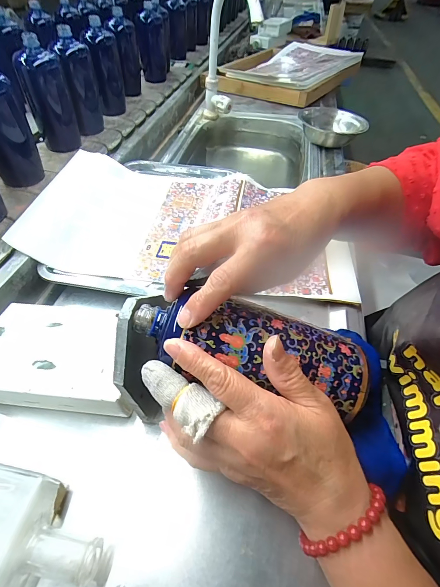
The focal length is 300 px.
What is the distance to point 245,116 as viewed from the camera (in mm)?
900

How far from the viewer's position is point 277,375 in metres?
0.20

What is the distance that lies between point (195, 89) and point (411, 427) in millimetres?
1147

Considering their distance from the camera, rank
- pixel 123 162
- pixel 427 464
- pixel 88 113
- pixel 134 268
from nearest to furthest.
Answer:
pixel 427 464 → pixel 134 268 → pixel 123 162 → pixel 88 113

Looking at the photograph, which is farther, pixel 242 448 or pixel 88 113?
pixel 88 113

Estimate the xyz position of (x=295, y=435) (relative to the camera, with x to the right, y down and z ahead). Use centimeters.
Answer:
(4.6, 8.6, 18.0)

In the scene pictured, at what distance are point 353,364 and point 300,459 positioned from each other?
0.09 metres

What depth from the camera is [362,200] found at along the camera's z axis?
252mm

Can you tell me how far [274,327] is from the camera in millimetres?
228

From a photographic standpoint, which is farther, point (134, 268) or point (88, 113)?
point (88, 113)

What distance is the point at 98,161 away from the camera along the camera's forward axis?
0.59 metres

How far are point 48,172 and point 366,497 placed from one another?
70.4 centimetres

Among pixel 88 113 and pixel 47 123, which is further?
pixel 88 113

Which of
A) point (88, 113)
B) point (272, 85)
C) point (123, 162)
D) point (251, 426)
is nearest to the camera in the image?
point (251, 426)

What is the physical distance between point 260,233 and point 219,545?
25.5 centimetres

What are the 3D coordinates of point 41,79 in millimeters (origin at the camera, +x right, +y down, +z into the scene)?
(-343, -412, 568)

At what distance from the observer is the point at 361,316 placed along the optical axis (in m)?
0.40

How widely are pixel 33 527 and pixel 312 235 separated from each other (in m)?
0.30

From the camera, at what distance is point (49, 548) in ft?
0.72

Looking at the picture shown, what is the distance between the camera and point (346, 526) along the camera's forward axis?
0.18m

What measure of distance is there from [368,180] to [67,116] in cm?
65.8

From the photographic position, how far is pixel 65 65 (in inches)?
24.19

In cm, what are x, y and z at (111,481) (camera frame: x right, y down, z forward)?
(-10.3, 17.9, 28.0)
